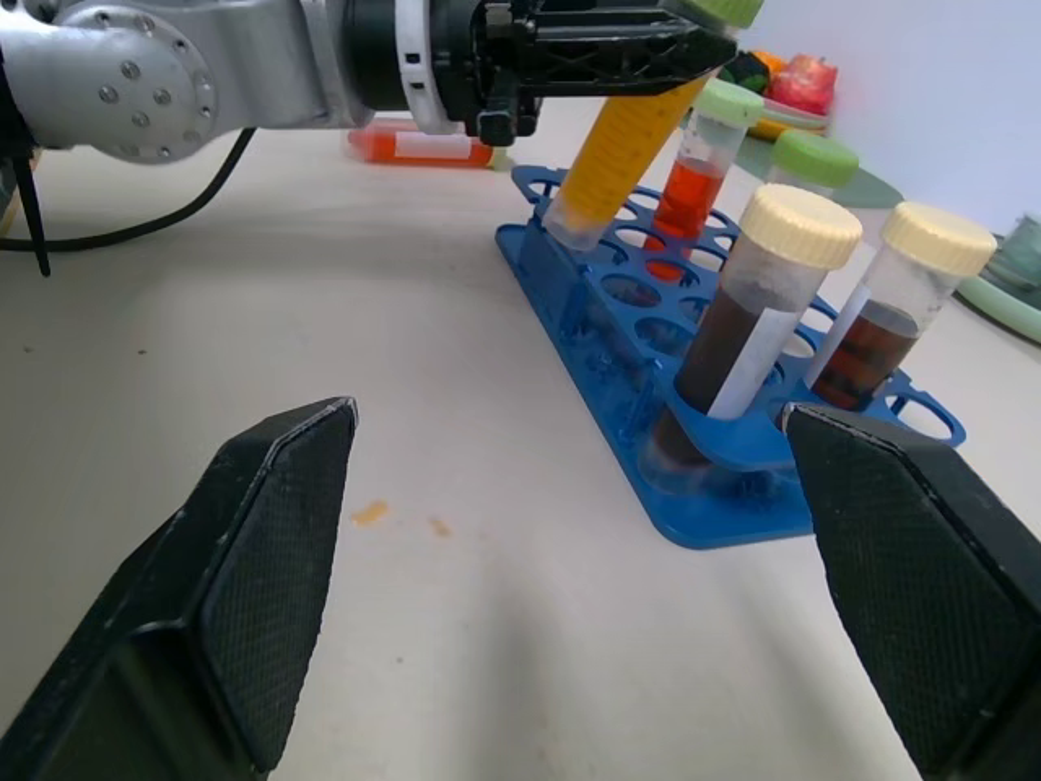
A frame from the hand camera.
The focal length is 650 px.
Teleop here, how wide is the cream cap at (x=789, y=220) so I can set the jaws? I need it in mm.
roughly 33 mm
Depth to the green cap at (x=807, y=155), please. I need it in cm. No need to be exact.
roughly 26 cm
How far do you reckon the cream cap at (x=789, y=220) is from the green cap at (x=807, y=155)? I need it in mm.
roughly 94 mm
